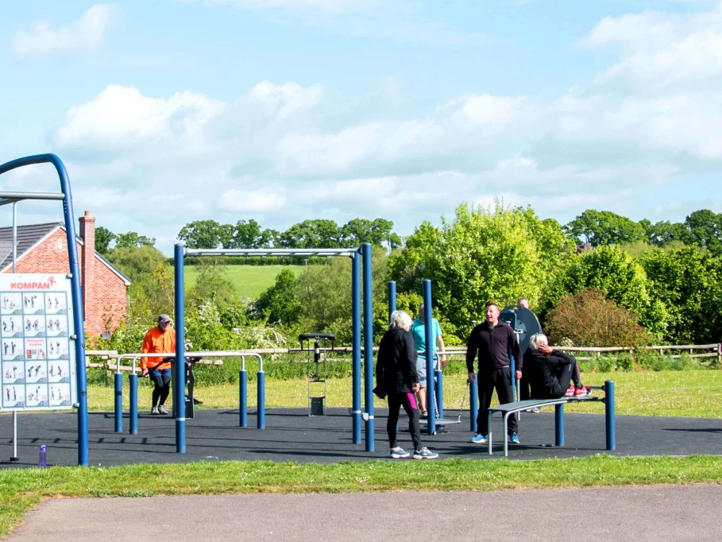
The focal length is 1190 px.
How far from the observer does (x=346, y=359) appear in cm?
3667

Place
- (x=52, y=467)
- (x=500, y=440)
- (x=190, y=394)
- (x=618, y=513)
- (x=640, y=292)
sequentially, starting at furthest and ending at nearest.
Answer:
(x=640, y=292) > (x=190, y=394) > (x=500, y=440) > (x=52, y=467) > (x=618, y=513)

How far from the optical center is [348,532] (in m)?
8.24

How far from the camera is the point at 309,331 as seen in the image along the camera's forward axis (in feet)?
200

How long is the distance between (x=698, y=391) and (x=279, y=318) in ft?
157

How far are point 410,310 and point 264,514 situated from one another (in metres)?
42.0

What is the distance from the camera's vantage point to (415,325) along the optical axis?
634 inches

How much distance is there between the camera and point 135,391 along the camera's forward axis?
15743mm

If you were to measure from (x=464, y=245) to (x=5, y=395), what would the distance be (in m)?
62.0

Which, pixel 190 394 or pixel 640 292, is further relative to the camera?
pixel 640 292

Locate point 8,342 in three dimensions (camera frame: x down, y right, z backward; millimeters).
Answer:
(699, -3402, -11243)

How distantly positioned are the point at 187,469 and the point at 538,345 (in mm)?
5231

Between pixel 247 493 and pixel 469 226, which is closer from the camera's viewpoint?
pixel 247 493

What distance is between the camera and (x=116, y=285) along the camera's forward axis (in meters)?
60.8

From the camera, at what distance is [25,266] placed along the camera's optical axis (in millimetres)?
52844

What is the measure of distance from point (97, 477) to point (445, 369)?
29.9 m

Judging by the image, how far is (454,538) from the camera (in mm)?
8099

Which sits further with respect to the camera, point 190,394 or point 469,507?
point 190,394

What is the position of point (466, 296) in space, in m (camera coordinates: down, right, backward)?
(1.52, 6.13, -71.62)

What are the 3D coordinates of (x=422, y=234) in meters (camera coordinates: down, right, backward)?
(-2.29, 3.85, -76.47)

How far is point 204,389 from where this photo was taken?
2871 centimetres

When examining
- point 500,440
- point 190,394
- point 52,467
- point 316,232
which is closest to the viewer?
point 52,467

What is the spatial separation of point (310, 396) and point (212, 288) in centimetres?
3630
